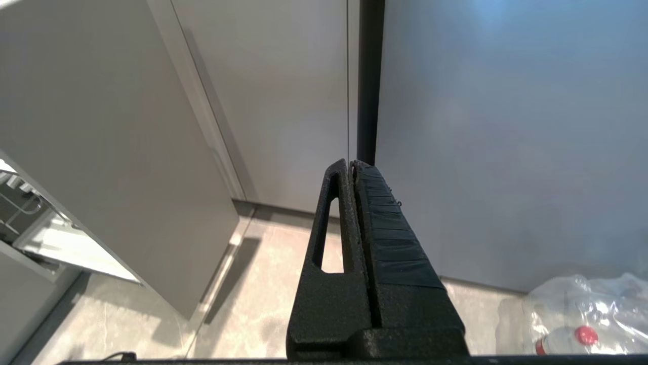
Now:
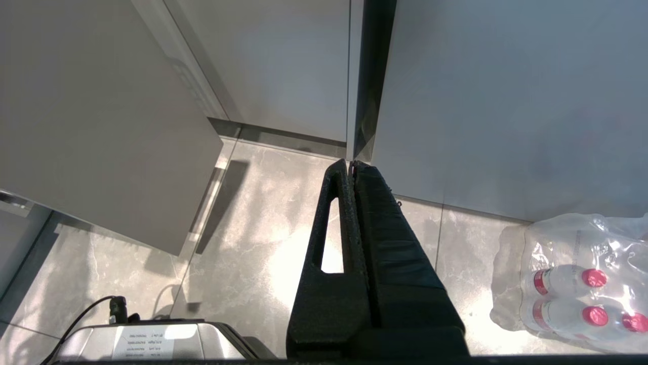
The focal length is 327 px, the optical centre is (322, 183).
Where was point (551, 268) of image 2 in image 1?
[548, 334]
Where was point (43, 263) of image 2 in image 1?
[54, 333]
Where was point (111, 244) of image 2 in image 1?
[124, 314]
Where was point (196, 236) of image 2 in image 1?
[206, 307]
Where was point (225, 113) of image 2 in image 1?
[243, 193]
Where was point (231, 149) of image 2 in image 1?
[245, 227]
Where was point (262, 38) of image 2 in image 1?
[281, 130]
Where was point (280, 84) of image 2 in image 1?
[292, 167]
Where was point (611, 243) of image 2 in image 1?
[595, 302]
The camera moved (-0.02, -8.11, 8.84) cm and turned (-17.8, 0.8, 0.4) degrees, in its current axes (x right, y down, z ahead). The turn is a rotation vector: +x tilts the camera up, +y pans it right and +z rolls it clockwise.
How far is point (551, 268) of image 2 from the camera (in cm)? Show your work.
Same point in image 1: (548, 334)
Lens distortion: too large to triangulate
Estimated depth ~ 63.3 cm
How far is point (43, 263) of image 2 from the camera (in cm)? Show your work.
Same point in image 1: (54, 333)
Lens distortion: small
Without the rotation = (54, 333) rotated by (17.8, -0.8, -0.4) degrees = (70, 225)
Shift in y = 225 - 263 = -38 px
Pixels from centre = 225 - 183 = 42 px
Depth = (focal length * move down - pixels from centre * move ahead) / shift = (327 * (-8.11) - 42 * 8.84) / (-38) = (-2651.97 - 371.28) / (-38) = -3023.25 / (-38) = 79.6 cm
